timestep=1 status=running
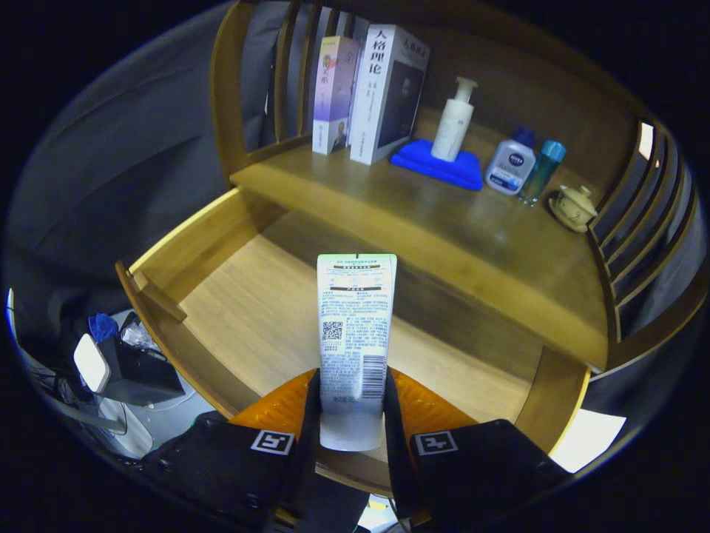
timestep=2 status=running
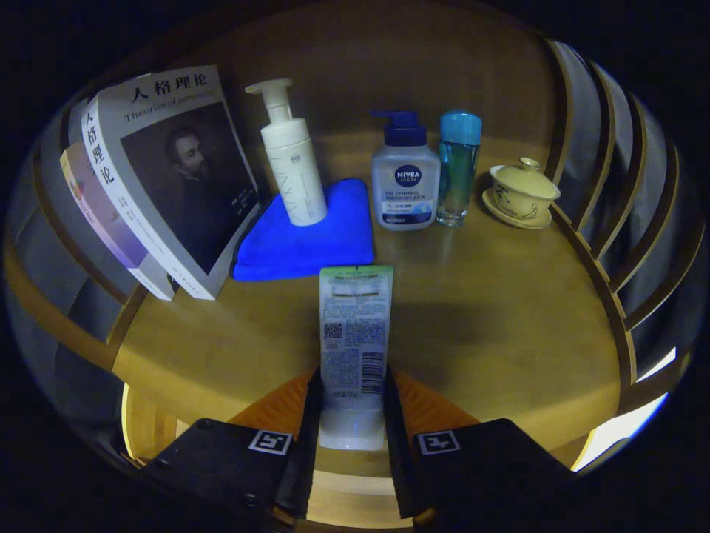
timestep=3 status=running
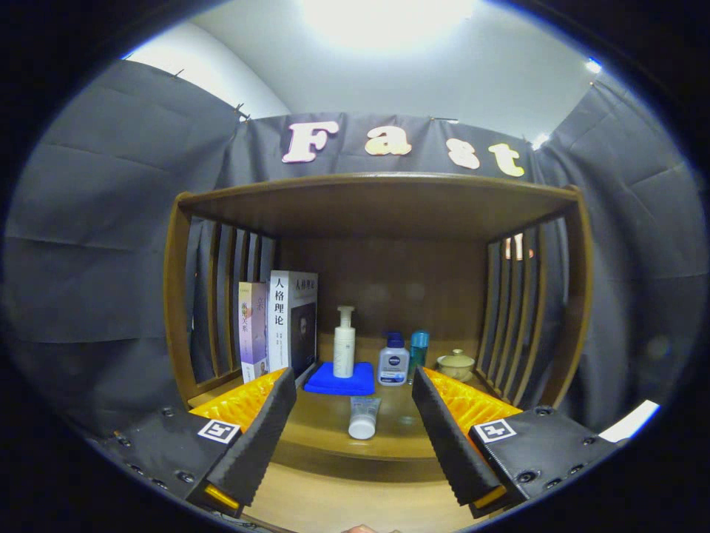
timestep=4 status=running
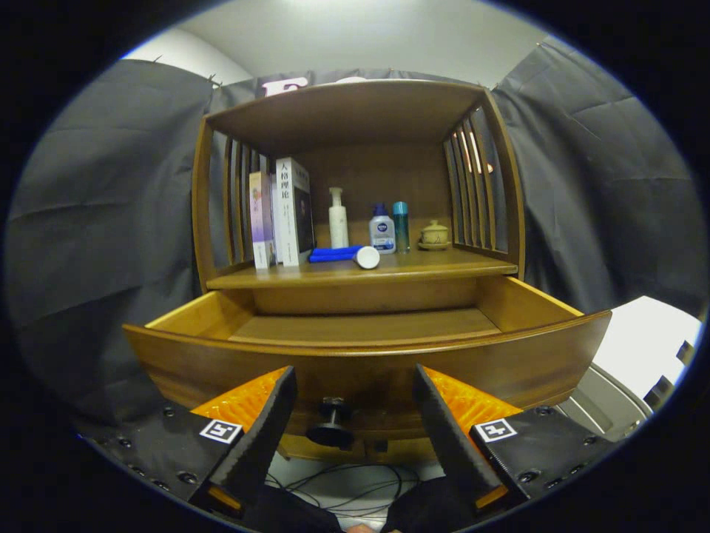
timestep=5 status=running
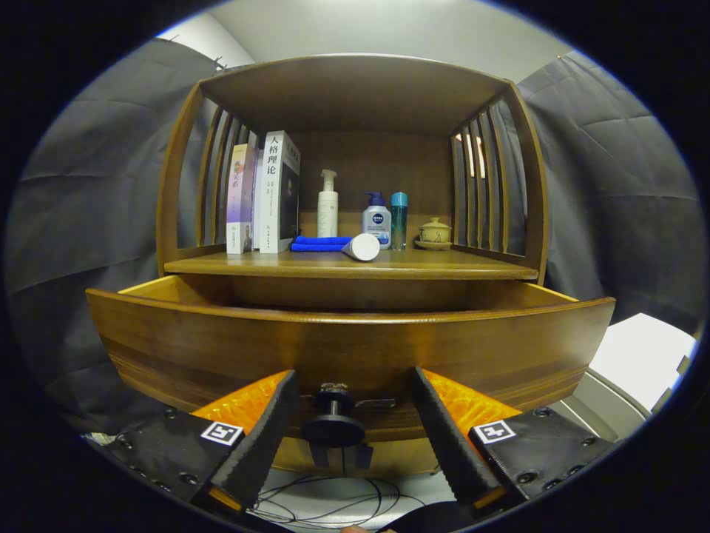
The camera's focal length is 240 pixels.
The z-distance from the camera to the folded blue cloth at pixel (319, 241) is 45.0 cm.
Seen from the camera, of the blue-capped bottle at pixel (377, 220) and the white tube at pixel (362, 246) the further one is the blue-capped bottle.
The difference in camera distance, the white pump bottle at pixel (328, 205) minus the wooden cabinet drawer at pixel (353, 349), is 35.0 cm.
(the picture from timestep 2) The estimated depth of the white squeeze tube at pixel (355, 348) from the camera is 11.3 cm.
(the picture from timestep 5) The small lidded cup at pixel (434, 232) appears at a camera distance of 50.1 cm.
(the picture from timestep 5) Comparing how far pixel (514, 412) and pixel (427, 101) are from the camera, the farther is pixel (427, 101).
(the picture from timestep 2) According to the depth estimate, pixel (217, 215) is 20.9 cm from the camera.
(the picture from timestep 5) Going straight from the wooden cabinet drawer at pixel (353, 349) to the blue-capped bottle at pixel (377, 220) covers 39.0 cm.
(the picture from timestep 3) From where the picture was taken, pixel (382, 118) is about 123.5 cm away.
